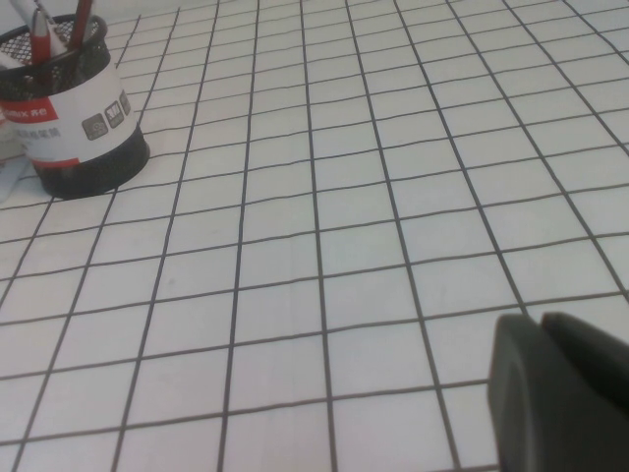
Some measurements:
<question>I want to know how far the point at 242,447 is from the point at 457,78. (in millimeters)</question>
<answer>About 336 millimeters.</answer>
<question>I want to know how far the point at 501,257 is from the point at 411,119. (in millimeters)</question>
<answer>About 158 millimeters.</answer>
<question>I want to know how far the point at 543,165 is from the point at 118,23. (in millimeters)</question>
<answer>About 549 millimeters.</answer>
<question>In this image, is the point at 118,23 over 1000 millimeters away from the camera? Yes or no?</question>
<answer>no</answer>
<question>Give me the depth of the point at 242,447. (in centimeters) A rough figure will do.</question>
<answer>The depth is 26 centimeters.</answer>
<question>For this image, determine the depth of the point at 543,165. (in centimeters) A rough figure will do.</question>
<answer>37 centimeters or so.</answer>
